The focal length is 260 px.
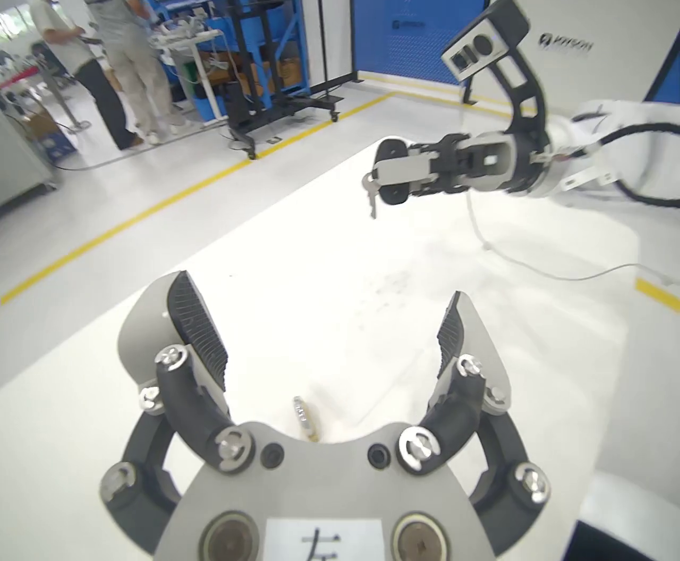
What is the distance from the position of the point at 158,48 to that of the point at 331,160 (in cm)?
202.6

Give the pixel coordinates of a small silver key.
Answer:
(372,194)

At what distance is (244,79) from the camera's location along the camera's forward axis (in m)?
2.50

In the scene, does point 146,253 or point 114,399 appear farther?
point 146,253

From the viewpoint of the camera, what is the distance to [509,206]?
1.595ft

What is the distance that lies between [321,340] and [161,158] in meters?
2.83

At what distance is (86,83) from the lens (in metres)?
2.18

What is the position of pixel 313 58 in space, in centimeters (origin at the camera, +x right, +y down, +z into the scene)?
(-19.3, -250.2, 273.6)

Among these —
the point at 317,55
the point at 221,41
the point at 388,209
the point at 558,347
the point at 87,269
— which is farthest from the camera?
the point at 317,55

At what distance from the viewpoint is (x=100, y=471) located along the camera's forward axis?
0.25 meters

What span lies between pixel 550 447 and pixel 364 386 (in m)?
0.21

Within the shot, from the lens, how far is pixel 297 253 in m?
0.43

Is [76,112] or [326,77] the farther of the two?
[76,112]

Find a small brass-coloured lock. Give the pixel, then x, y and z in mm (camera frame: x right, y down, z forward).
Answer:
(304,419), at (-24, 128, 232)

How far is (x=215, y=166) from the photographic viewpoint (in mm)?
2144

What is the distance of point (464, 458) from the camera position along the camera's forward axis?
0.25 metres

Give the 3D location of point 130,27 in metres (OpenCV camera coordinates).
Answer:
(-1.694, -2.147, 1.897)

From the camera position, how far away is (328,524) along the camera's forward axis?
0.159 ft

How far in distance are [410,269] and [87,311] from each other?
1.74 m

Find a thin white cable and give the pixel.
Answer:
(532, 268)
